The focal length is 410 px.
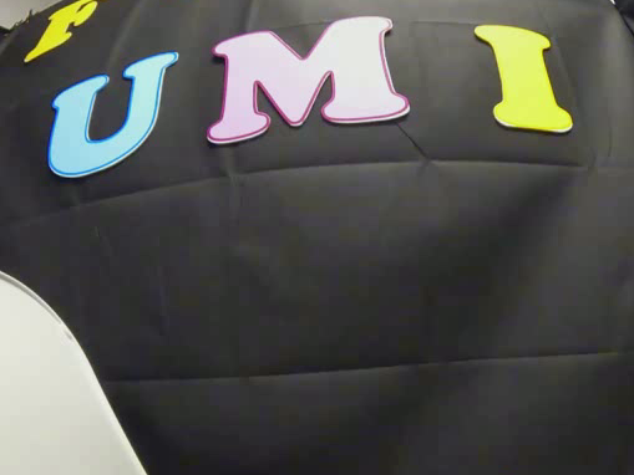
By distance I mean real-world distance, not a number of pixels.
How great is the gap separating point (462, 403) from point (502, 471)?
0.602 ft

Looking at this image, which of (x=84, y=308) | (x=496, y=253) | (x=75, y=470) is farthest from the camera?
(x=84, y=308)

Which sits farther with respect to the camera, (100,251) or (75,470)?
(100,251)

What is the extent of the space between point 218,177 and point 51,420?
0.516 metres

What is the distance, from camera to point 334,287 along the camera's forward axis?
654 mm

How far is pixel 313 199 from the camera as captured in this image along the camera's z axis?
68.5 centimetres

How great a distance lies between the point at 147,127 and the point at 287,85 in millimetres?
288

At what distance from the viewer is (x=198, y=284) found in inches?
26.94

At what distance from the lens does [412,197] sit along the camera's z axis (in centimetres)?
66.6

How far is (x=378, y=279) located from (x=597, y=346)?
421 mm

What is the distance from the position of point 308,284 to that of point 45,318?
0.413 m

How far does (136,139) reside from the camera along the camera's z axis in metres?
0.760

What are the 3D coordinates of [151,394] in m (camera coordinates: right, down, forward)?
(-0.320, 0.308, 0.661)

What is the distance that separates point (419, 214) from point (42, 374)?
2.027 ft

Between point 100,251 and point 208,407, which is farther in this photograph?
point 100,251

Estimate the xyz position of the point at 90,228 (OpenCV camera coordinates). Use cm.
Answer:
(-45.6, -5.0, 73.7)

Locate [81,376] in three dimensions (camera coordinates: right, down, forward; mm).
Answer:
(-334, 188, 465)

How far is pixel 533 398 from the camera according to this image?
1.882ft

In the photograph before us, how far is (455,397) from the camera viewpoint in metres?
0.594

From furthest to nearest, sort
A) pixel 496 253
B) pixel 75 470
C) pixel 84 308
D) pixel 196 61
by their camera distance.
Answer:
pixel 196 61 → pixel 84 308 → pixel 496 253 → pixel 75 470

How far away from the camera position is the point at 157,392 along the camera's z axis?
0.660 meters

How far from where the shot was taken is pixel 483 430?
22.64 inches

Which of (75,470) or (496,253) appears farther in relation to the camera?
(496,253)
